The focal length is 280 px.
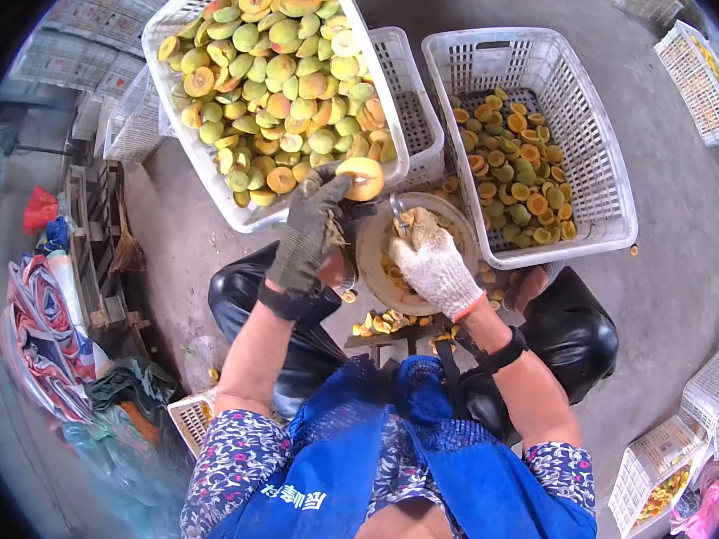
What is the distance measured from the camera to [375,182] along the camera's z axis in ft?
1.035

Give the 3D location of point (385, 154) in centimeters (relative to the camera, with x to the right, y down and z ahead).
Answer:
(4.5, -21.1, 47.5)

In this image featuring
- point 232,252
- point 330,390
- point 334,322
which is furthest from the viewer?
point 232,252

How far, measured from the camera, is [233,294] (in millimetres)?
411

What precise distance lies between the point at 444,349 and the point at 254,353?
34.0cm

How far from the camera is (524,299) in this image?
0.577 metres

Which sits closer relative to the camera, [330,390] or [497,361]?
[497,361]

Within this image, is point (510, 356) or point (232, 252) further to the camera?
point (232, 252)

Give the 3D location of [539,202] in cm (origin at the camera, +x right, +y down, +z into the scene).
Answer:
(44.7, -17.3, 57.2)

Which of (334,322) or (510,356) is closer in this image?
(510,356)

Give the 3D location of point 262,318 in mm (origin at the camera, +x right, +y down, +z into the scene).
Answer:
(-115, 57, 308)

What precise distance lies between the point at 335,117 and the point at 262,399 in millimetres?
476

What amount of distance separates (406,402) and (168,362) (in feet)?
4.534

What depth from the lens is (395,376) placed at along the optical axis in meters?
0.395

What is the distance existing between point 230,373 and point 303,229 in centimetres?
20.0

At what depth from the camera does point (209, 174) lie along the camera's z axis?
1.468 ft

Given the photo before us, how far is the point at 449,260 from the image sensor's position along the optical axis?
11.22 inches

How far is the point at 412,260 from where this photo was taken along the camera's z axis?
0.963 ft

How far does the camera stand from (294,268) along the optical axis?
0.999 feet

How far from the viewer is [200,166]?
0.428 metres

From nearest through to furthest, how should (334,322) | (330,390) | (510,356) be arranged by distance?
(510,356) < (330,390) < (334,322)

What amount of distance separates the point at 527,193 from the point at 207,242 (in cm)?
110.1

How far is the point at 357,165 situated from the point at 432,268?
14.7 cm
